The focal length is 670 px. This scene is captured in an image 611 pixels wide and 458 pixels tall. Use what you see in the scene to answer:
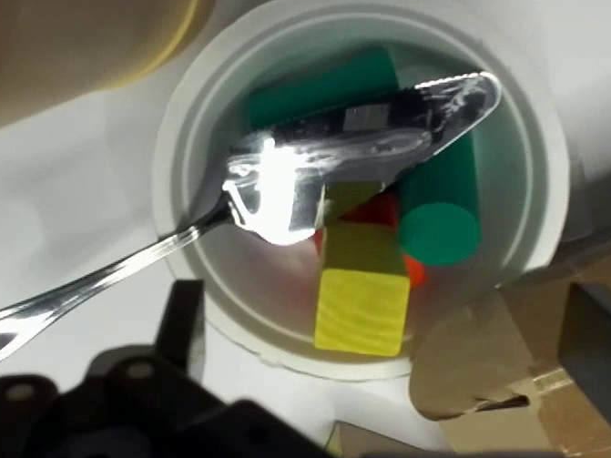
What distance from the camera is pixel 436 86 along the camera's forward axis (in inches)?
9.72

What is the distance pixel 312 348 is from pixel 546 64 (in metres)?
0.155

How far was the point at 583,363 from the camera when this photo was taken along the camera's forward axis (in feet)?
0.509

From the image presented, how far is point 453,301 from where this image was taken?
0.902 ft

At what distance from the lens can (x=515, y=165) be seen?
0.262 metres

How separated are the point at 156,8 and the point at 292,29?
5.6 centimetres

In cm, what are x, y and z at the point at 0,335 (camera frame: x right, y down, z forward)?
(-11.9, 4.2, 25.3)

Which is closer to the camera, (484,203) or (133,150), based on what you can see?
(484,203)

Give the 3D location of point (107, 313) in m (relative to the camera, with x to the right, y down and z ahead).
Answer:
(-0.102, 0.044, 0.339)

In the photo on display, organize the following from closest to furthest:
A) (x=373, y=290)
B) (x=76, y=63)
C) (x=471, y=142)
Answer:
1. (x=76, y=63)
2. (x=373, y=290)
3. (x=471, y=142)

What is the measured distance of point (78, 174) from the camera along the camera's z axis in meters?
0.314

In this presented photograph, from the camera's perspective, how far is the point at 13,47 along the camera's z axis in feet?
0.382

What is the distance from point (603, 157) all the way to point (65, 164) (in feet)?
0.803

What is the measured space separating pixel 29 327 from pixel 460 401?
0.165 m

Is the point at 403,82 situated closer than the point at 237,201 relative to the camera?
No

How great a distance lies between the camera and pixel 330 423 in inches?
14.02

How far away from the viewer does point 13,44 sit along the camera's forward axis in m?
0.116

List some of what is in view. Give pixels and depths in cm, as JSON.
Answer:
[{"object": "yellow block", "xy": [361, 300], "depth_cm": 22.1}, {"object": "round white plate", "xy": [547, 172], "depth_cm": 25.0}]
